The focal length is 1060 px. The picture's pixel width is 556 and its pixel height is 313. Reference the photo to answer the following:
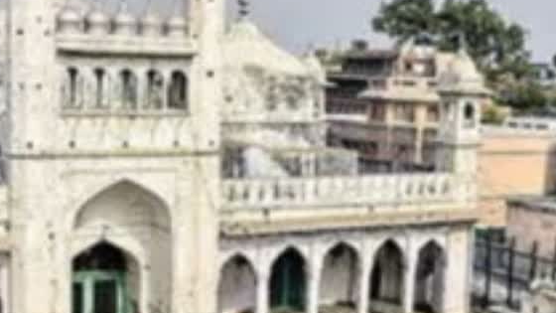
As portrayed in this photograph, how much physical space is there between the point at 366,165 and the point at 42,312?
13.0 meters

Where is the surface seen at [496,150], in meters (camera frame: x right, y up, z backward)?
(7.74, 0.21, -37.61)

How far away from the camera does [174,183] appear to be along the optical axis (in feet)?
76.5

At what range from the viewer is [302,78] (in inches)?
1295

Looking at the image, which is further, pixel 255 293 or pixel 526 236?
pixel 526 236

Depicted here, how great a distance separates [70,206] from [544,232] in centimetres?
1413

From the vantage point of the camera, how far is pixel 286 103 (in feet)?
106

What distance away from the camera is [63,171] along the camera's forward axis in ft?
72.0

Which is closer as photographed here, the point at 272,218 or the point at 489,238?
the point at 272,218

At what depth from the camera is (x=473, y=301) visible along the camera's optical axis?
29.8 metres

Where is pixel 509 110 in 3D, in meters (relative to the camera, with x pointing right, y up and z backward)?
(12.88, 2.53, -59.13)

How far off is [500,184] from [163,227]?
17.5 metres

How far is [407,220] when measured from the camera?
26.4 metres

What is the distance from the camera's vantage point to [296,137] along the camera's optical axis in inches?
1285

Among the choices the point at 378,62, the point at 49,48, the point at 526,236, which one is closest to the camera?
the point at 49,48

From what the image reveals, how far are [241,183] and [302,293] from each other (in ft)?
17.5

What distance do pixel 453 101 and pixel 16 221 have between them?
457 inches

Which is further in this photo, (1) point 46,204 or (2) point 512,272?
(2) point 512,272

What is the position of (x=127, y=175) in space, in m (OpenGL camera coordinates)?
(-3.22, -0.41, -22.76)

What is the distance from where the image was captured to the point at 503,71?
64933 mm

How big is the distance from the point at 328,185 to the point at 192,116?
4.23 metres

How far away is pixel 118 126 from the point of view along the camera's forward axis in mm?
22518

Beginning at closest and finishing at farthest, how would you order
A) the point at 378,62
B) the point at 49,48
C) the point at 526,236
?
1. the point at 49,48
2. the point at 526,236
3. the point at 378,62
